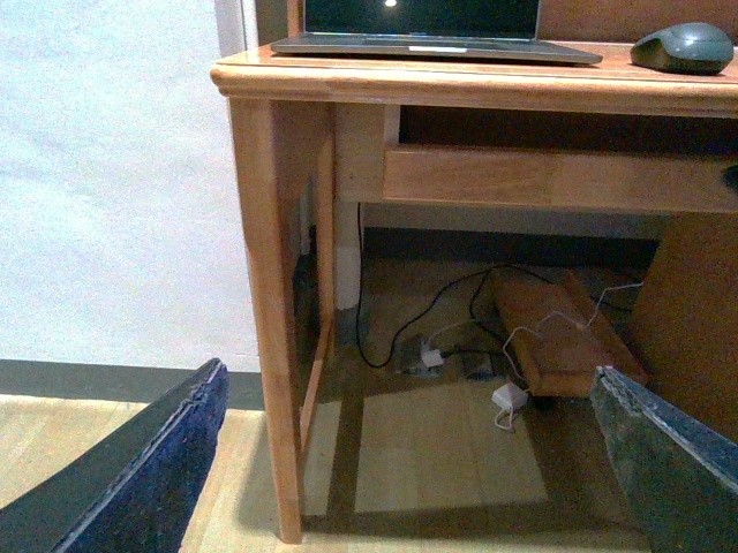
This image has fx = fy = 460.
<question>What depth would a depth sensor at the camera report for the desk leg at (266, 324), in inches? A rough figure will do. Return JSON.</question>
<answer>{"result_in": 21}</answer>
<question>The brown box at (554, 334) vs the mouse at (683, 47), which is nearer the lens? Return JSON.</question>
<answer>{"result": "mouse"}</answer>
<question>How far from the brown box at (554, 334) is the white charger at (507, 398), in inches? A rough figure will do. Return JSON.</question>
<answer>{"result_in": 8}</answer>
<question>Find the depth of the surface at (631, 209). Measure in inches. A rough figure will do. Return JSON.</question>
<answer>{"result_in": 16}</answer>
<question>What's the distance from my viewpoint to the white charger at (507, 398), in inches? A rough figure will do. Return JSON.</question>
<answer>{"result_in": 38}</answer>
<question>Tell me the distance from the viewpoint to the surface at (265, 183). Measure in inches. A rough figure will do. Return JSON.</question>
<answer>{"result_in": 17}</answer>
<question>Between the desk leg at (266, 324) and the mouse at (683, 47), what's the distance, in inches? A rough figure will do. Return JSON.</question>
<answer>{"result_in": 19}</answer>
